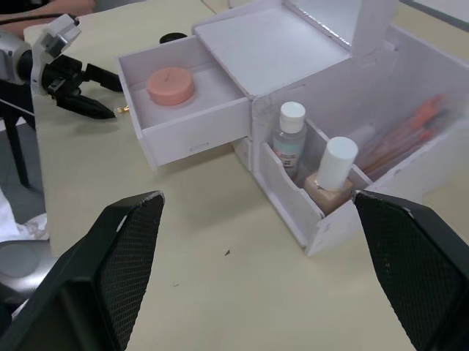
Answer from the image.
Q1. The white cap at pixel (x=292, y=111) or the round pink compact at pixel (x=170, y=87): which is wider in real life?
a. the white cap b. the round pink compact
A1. b

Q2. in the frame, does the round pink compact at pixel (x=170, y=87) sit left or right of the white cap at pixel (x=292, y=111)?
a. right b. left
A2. b

